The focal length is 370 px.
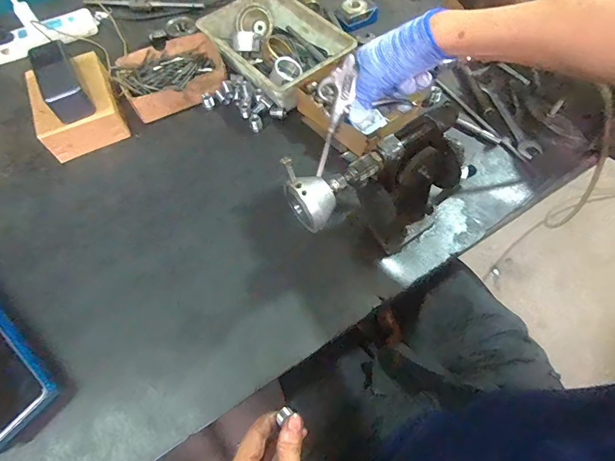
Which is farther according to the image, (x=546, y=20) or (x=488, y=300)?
(x=488, y=300)

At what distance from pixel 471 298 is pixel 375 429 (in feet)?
0.77

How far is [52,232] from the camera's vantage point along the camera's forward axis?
20.21 inches

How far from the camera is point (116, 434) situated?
1.310ft

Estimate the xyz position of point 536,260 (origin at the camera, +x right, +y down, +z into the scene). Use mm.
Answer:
(675, 89, 1103)

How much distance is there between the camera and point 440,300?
1.892 ft

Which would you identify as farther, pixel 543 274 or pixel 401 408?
pixel 543 274

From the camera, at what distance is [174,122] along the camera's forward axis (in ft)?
2.08

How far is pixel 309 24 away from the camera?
0.67 meters

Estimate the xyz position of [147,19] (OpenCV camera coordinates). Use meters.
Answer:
(-0.341, -0.449, 0.766)

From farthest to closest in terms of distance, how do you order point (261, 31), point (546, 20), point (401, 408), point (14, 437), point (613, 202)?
point (613, 202) > point (261, 31) > point (401, 408) > point (14, 437) > point (546, 20)

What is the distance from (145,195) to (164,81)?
0.22m

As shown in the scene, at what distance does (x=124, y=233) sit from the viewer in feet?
1.70

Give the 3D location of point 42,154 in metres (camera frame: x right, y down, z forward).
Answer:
(-0.434, -0.124, 0.594)

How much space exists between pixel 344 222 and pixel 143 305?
28.2 centimetres

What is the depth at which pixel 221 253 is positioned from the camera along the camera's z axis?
50.0 centimetres

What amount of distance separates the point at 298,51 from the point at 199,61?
0.19 metres

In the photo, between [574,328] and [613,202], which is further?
[613,202]

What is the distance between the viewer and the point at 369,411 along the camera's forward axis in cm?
50.4

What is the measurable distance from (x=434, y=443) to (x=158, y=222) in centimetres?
46.5

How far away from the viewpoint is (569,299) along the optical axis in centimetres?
105.5

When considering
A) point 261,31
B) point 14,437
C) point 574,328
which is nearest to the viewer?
point 14,437

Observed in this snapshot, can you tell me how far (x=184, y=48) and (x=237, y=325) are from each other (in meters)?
0.52
